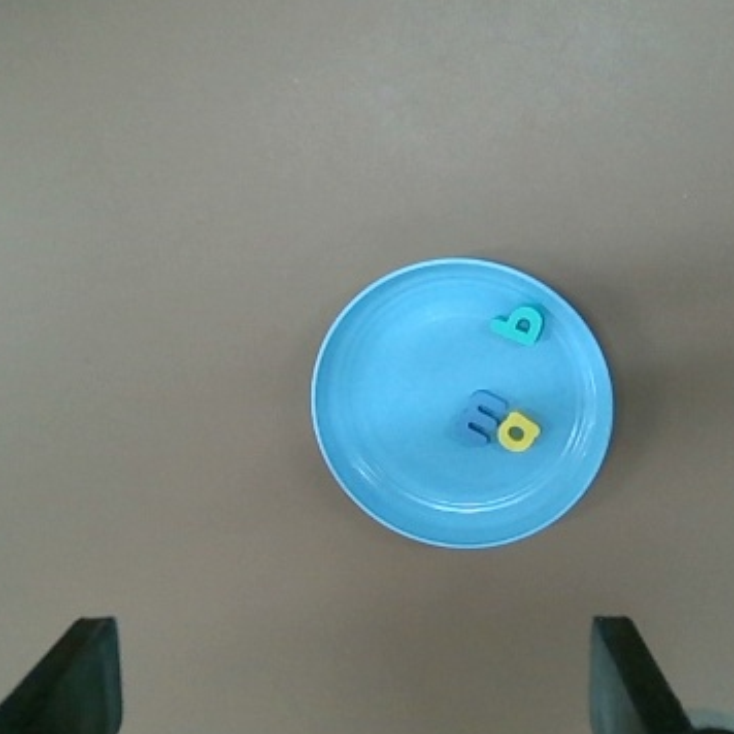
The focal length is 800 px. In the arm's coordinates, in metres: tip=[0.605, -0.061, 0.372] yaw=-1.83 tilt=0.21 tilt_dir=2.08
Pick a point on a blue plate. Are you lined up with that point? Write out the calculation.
Blue plate: at (413, 345)
Going straight down, the gripper lands at: (479, 295)
Offset right in the image ≈ -0.044 m
Offset up in the image ≈ -0.034 m
Image right, in the arm's axes = (cos(yaw), sin(yaw)) = (cos(-1.83), sin(-1.83)) = (-0.256, -0.967)
Image up, in the arm's axes = (-sin(yaw), cos(yaw)) = (0.967, -0.256)
Move = offset right × image right + offset up × image up = -0.044 × (-0.256, -0.967) + (-0.034) × (0.967, -0.256) = (-0.022, 0.051) m
New position = tip + move = (0.605, -0.061) + (-0.022, 0.051) = (0.583, -0.010) m
Length of the move = √((-0.022)² + 0.051²) = 0.056 m
Lined up (within 0.02 m)? 0.056 ≥ 0.02, so no
